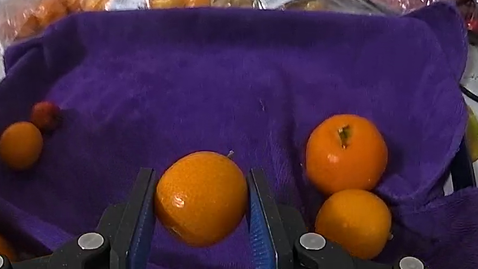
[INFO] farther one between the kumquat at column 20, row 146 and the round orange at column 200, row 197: The kumquat
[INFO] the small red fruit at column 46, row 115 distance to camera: 23.0cm
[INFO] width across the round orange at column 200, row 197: 3.1cm
